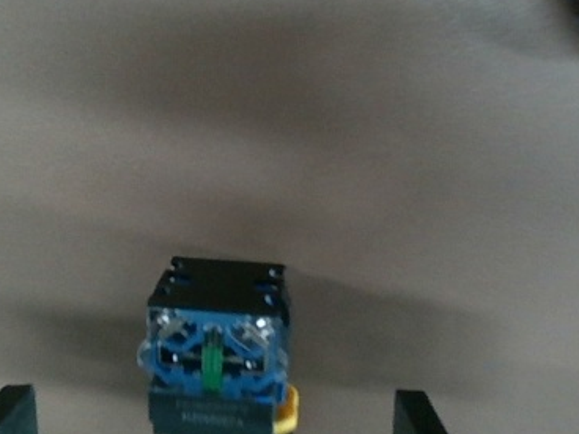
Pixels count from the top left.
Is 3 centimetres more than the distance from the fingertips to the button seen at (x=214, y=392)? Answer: Yes.
